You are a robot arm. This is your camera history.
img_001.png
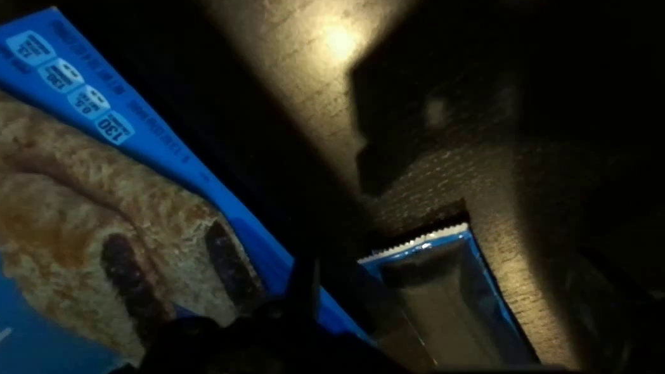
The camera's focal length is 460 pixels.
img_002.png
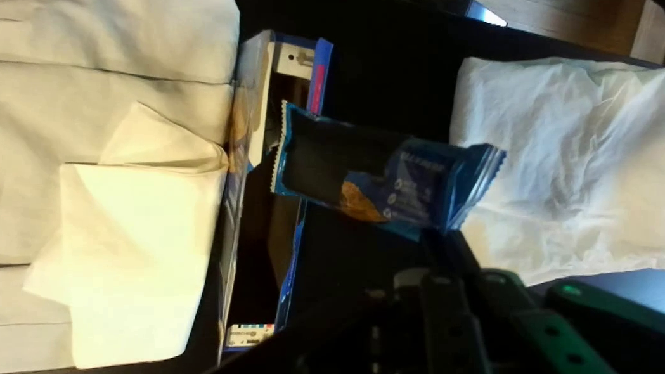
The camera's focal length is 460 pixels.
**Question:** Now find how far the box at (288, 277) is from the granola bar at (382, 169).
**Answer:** Around 125 mm.

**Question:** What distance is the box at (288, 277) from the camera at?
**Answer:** Around 271 mm.

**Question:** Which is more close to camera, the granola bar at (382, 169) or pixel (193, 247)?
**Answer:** The granola bar at (382, 169).

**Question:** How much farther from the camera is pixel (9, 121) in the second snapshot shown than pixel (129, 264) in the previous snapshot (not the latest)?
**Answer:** 180 mm.

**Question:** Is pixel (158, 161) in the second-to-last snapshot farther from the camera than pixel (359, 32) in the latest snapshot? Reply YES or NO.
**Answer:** NO.

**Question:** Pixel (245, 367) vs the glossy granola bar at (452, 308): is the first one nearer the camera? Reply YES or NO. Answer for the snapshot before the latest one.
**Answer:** YES.

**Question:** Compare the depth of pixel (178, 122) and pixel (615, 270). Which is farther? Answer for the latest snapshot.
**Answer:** Pixel (615, 270).

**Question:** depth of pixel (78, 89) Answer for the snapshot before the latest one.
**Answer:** Around 168 mm.

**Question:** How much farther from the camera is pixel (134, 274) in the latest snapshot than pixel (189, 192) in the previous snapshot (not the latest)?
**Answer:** 189 mm.

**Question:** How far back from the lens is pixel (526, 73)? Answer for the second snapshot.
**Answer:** Around 457 mm.

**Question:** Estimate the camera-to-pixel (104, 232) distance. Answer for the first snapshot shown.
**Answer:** Around 154 mm.

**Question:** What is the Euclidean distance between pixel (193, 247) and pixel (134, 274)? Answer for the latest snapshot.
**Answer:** Around 49 mm.

